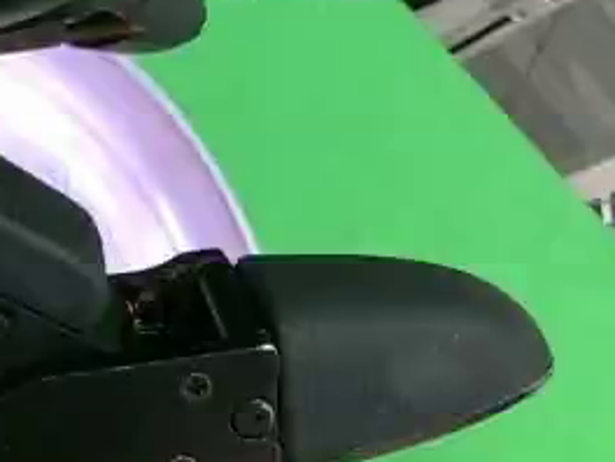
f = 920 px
In the comparison between the surface at (334, 54) and the surface at (210, 215), the closer to the camera is the surface at (210, 215).
In the real scene, the surface at (210, 215) and the surface at (562, 456) are separated by 25.7 cm, point to point.
The surface at (334, 54) lies at a distance from the surface at (460, 85) of about 13.0 cm.
Looking through the camera, the surface at (460, 85) is about 55.5 cm away.
The surface at (112, 250) appears at a camera distance of 27.7 cm.
The photo places the surface at (401, 236) at a depth of 42.9 cm.
The distance between the lens and the surface at (562, 456) is 46.1 cm.
